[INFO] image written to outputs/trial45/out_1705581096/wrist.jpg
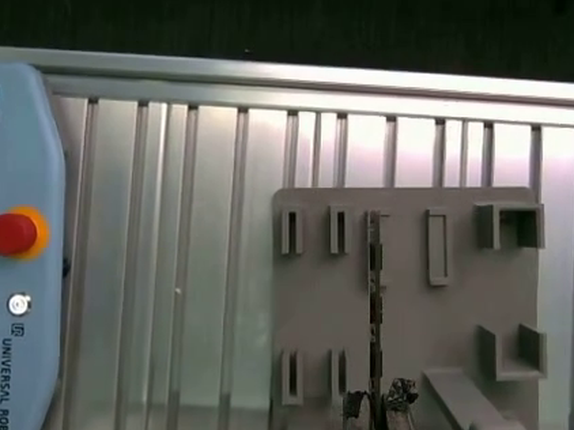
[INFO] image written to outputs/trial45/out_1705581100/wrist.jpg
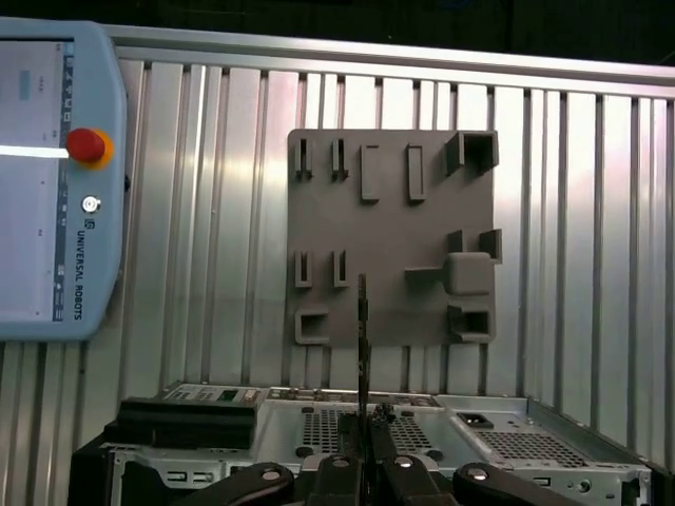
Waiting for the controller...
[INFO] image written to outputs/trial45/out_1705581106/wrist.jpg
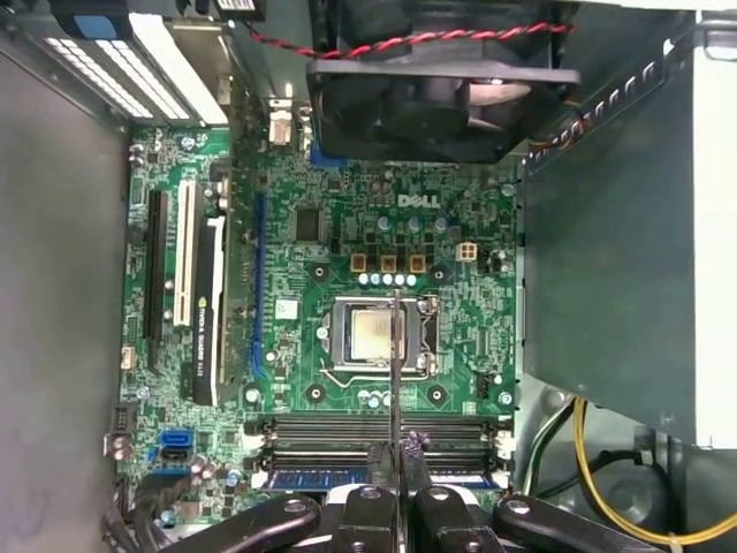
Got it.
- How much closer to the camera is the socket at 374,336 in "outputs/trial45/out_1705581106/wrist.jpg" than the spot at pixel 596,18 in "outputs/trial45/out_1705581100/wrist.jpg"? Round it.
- 98 centimetres.
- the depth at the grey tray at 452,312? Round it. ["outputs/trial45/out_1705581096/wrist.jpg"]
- 41 centimetres.
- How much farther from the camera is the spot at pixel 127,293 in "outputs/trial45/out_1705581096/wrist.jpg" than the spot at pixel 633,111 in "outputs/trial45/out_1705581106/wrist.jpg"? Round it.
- 25 centimetres.
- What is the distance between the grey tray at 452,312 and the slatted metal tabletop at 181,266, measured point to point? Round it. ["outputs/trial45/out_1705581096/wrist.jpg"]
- 21 centimetres.
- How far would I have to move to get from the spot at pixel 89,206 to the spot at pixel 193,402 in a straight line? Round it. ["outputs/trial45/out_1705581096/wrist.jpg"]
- 17 centimetres.
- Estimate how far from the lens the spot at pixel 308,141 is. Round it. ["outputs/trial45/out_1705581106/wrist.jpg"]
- 29 centimetres.
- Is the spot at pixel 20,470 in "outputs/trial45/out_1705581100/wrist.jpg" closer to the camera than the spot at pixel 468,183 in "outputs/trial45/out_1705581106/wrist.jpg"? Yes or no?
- No.
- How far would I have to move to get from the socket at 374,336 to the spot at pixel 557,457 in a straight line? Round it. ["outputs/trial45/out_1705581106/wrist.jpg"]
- 15 centimetres.
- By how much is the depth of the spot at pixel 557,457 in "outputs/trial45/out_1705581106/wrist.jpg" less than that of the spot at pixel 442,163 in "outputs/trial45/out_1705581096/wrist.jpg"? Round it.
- 13 centimetres.
